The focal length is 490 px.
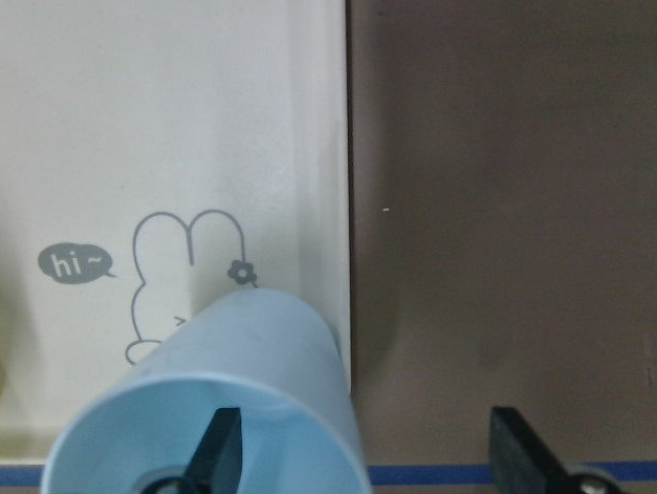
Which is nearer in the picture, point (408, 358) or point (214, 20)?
point (214, 20)

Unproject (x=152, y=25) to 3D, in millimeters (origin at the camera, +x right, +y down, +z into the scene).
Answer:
(-58, -73, 162)

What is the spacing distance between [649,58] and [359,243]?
11.6cm

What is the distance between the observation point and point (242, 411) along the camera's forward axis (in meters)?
0.194

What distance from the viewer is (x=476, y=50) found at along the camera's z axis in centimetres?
16.3

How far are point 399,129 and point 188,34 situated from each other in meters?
0.078

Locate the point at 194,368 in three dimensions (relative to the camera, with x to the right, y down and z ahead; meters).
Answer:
(-0.030, 0.027, 0.109)

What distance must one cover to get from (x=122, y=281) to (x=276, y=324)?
0.075m

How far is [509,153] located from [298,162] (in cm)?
7.5

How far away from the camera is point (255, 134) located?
0.171 metres

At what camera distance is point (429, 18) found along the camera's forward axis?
16.1 centimetres

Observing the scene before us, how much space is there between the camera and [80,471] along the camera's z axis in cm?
11.8

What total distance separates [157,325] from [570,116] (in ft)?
0.558

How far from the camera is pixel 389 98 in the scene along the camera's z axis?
0.168 m

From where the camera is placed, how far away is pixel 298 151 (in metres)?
0.171

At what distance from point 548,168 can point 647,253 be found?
0.051m

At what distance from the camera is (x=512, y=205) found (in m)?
0.176

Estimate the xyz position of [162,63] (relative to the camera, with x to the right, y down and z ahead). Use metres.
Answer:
(-0.056, -0.062, 0.165)

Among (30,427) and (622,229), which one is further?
(30,427)

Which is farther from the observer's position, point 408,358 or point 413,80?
point 408,358

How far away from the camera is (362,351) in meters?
0.193
